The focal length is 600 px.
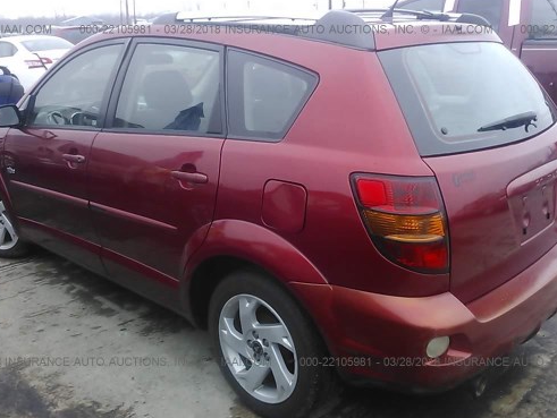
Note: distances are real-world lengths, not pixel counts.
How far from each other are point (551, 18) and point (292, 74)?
5.70 metres

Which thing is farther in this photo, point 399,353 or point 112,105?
point 112,105

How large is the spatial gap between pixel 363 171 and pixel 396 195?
14 cm

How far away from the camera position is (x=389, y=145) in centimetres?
212

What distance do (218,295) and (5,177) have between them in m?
2.13

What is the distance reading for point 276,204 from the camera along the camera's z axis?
2311mm

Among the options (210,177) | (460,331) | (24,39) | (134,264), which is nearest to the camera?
(460,331)

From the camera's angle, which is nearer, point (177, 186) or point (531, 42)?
point (177, 186)

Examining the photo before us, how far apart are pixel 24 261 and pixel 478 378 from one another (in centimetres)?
340

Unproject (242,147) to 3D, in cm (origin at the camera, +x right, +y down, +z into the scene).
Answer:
(-15, -25, 248)

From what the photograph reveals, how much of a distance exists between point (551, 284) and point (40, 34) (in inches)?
535

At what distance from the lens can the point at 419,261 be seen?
6.79 feet

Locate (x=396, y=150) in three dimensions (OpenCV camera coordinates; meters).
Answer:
(0.41, -0.21, 2.11)

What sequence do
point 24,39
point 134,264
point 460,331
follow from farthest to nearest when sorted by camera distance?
point 24,39 > point 134,264 > point 460,331

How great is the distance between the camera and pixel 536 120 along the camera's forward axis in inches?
108

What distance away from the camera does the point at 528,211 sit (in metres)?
2.40

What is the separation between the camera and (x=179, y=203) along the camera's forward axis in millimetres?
2696

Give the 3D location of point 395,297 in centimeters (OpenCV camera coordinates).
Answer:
(41, 31, 210)

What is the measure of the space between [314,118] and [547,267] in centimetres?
119

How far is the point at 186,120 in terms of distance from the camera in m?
2.80

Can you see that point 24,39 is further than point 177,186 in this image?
Yes

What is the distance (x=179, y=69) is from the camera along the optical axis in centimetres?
293

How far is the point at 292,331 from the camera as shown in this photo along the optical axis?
2.38 metres
